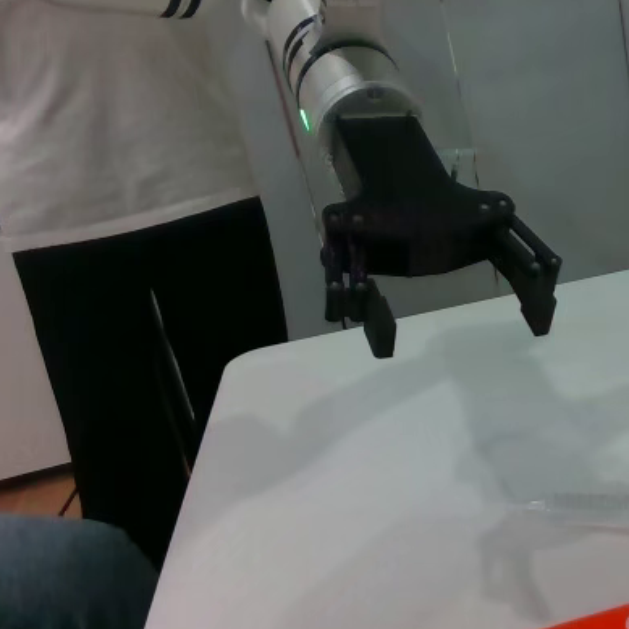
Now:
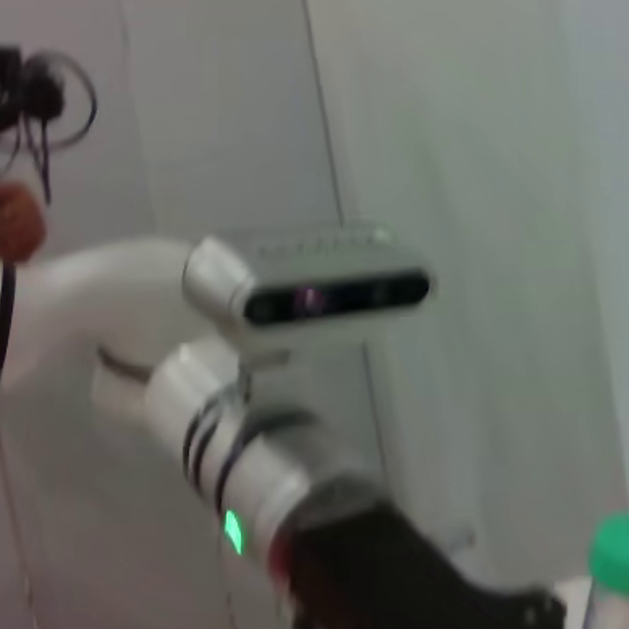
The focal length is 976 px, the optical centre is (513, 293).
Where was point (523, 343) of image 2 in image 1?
out of view
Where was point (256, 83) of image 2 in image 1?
out of view
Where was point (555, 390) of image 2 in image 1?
out of view
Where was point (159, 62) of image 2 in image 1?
out of view
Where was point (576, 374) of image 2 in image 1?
out of view
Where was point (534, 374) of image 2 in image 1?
out of view
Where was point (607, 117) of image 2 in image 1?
out of view
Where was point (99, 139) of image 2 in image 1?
out of view
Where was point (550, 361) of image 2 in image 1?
out of view
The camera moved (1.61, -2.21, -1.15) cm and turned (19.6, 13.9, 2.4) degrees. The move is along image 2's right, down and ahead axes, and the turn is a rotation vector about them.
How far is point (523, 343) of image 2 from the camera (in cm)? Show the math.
Same point in image 1: out of view, so can't triangulate
Depth by eye ≈ 144.2 cm
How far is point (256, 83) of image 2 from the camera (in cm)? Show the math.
Same point in image 1: out of view, so can't triangulate
Depth by eye ≈ 212.5 cm
